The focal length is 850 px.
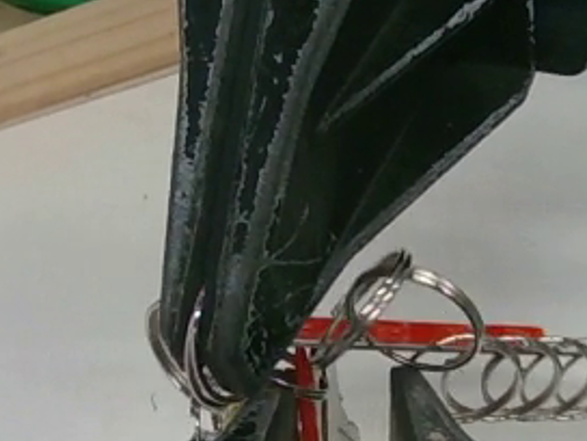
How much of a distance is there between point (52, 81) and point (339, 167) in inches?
16.69

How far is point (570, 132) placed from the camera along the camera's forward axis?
38.3 cm

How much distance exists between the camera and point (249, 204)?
0.109m

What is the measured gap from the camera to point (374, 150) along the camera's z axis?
0.441 ft

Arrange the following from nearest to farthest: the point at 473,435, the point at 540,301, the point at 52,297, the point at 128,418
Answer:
the point at 473,435 → the point at 540,301 → the point at 128,418 → the point at 52,297

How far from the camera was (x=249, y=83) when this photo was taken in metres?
0.110

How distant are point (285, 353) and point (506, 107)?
58 mm

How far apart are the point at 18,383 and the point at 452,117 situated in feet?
1.050

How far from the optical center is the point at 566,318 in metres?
0.326

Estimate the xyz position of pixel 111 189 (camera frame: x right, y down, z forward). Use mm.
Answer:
(-98, -16, 469)

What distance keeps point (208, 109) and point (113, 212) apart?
355 millimetres

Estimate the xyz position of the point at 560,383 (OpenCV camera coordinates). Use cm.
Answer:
(10.0, 6.1, 30.6)

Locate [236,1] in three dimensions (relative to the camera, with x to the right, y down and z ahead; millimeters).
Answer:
(-7, -28, 109)

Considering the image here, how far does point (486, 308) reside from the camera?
1.122ft

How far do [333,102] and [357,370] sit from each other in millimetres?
241

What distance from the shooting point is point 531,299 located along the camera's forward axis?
1.107 ft

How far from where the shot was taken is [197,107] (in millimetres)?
113

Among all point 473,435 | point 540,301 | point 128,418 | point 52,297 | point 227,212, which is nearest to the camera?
point 227,212

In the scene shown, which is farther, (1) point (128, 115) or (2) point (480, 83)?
(1) point (128, 115)

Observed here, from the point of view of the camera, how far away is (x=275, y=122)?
108mm

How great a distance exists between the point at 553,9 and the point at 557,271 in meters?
0.218

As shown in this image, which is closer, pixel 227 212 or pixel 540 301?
pixel 227 212
